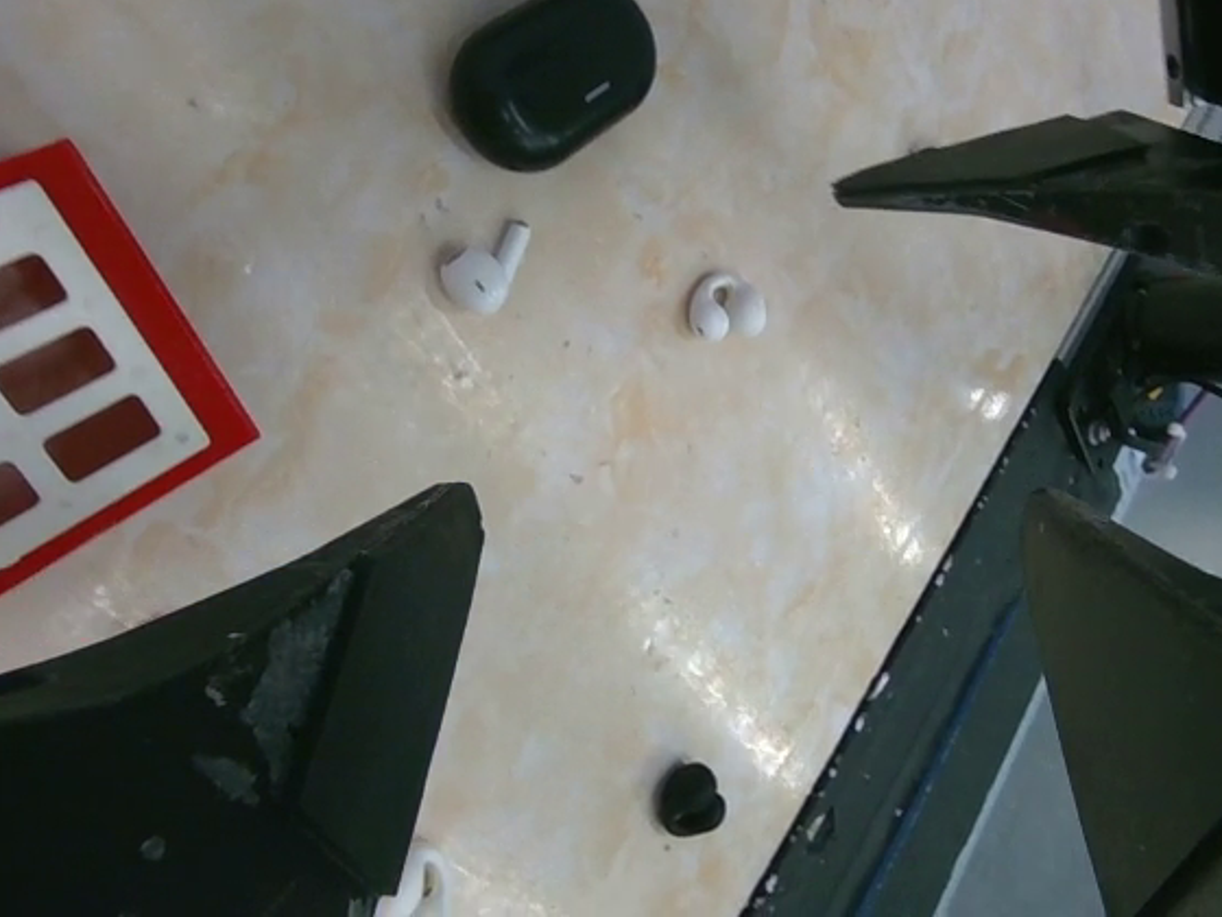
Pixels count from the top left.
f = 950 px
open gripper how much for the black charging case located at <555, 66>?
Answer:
37 mm.
